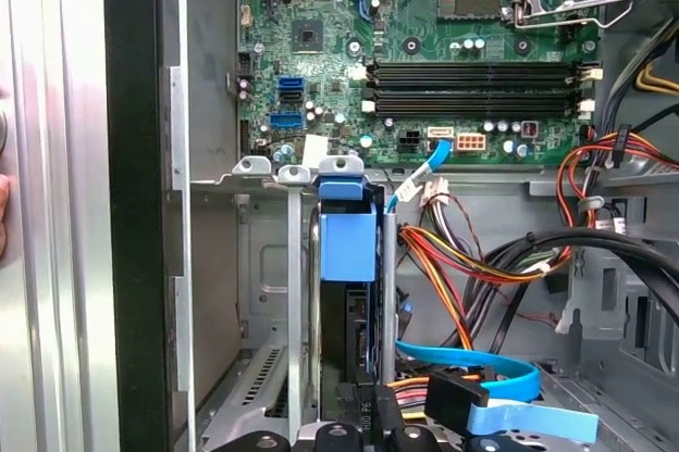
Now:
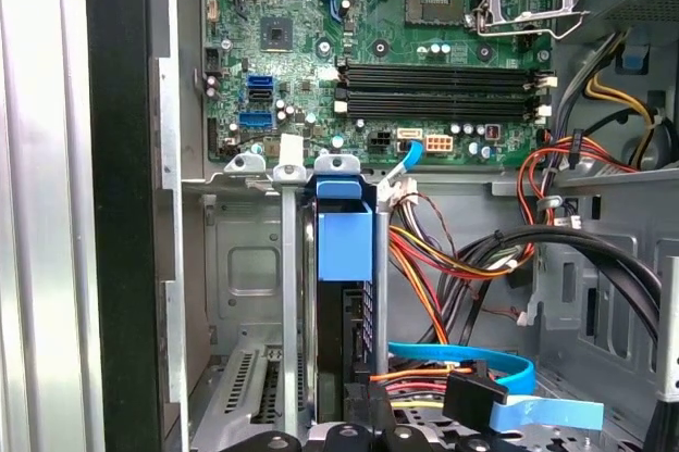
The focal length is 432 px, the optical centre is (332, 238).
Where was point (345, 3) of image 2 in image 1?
[375, 2]
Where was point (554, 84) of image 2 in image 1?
[599, 76]
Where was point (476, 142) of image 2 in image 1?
[511, 140]
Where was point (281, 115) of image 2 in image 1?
[310, 116]
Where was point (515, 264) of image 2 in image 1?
[547, 268]
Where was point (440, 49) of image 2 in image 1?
[473, 44]
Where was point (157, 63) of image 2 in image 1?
[168, 72]
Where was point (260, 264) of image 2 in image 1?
hidden
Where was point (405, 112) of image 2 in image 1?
[436, 110]
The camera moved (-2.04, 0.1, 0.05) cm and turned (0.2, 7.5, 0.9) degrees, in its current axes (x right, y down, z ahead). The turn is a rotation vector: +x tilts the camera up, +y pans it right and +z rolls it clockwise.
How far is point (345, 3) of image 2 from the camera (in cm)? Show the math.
Same point in image 1: (375, 2)
Lens distortion: small
Corrected for the turn = (375, 2) rotated by (-0.2, -7.5, -0.9) degrees = (315, 5)
Parallax in x = 315 - 345 = -30 px
Pixels from centre = 315 - 332 = -17 px
Depth = (focal length · move right - pixels from centre · move ahead) / parallax = (432 · (-2.04) - (-17) · 0.05) / (-30) = (-881.28 - (-0.85)) / (-30) = -880.43 / (-30) = 29.3 cm
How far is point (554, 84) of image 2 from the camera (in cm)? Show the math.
Same point in image 1: (599, 76)
Lens distortion: small
Corrected for the turn = (599, 76) rotated by (-0.2, -7.5, -0.9) degrees = (524, 85)
Parallax in x = 524 - 554 = -30 px
Pixels from centre = 524 - 332 = 192 px
Depth = (focal length · move right - pixels from centre · move ahead) / parallax = (432 · (-2.04) - 192 · 0.05) / (-30) = (-881.28 - 9.6) / (-30) = -890.88 / (-30) = 29.7 cm
